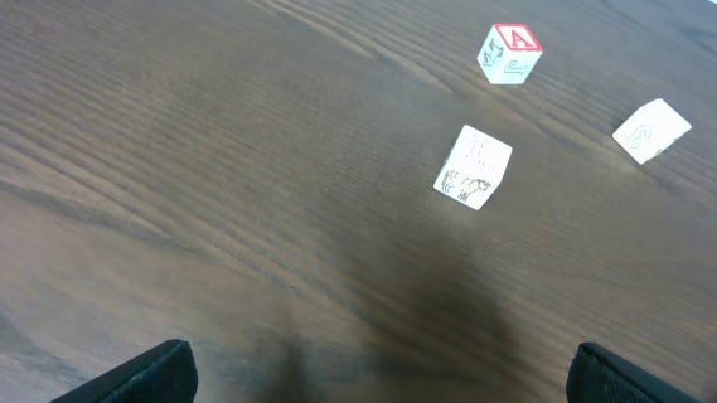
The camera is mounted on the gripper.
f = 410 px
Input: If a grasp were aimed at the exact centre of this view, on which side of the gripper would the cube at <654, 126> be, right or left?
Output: right
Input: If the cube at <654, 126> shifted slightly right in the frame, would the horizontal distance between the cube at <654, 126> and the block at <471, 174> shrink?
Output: no
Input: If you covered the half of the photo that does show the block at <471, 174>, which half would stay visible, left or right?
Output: left
